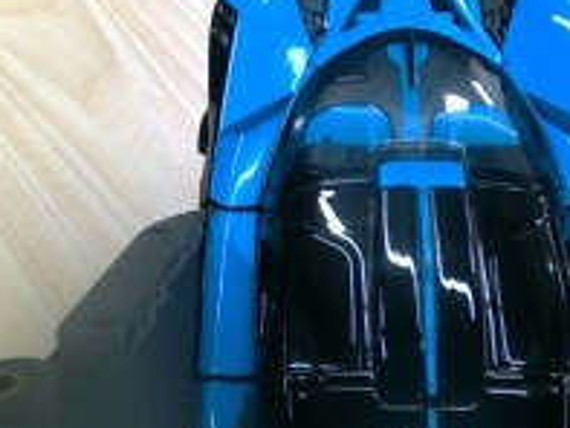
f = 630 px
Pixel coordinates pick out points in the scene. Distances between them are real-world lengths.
(1) Please determine how far apart point column 267, row 209 and point column 490, row 111 are. Tell me briefly.
Solution: My estimate is 33 mm.
(2) Distance of point column 267, row 209 from the lens? Tell me briefly.
Solution: Point column 267, row 209 sits about 82 mm away.
(3) how far away is point column 490, row 111 from the camera in this shot
Tell me briefly.
Solution: Close to 83 mm.
(4) What is the distance between the camera and point column 447, row 227? Tell me briefly.
Solution: Estimated at 78 mm.
(5) How far is point column 122, row 293 from where the picture was taken? Tell me briefly.
Solution: Point column 122, row 293 sits about 71 mm away.
